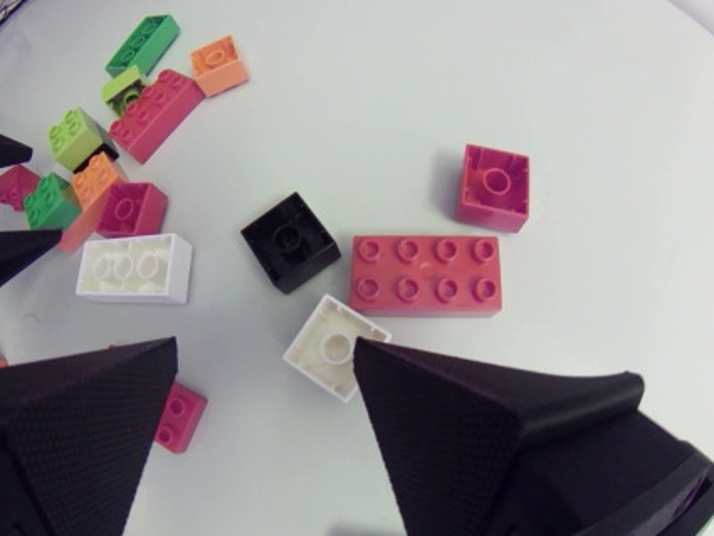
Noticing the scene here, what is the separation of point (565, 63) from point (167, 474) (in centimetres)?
33.7

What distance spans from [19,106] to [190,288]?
1.142 feet

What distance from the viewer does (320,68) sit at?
21.6cm

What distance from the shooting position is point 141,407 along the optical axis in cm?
8.3

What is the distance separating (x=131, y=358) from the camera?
0.252 feet

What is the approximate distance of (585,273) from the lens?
0.540ft

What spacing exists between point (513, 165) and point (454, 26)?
125 mm

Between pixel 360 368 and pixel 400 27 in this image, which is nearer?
pixel 360 368

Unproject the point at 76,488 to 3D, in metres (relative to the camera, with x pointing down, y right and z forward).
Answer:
(0.044, -0.050, 0.049)

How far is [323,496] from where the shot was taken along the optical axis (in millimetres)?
149

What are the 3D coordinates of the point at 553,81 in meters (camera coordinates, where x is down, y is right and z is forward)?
(-0.110, 0.130, 0.196)

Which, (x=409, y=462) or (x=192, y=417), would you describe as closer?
(x=409, y=462)

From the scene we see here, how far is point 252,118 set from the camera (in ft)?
0.690

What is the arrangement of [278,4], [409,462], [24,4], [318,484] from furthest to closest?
[24,4], [278,4], [318,484], [409,462]

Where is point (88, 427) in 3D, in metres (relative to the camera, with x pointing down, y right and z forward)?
(0.033, -0.050, 0.056)

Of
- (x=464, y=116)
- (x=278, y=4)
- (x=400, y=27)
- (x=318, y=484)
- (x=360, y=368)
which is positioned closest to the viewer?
(x=360, y=368)

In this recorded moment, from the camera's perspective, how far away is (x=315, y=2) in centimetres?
23.9

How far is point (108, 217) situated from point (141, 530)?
18.0 cm

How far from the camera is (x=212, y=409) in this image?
164 millimetres

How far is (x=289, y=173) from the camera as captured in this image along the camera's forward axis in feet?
0.644

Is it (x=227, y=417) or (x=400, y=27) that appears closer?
(x=227, y=417)

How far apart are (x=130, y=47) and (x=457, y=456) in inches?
13.32

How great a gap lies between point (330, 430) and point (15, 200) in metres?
0.278
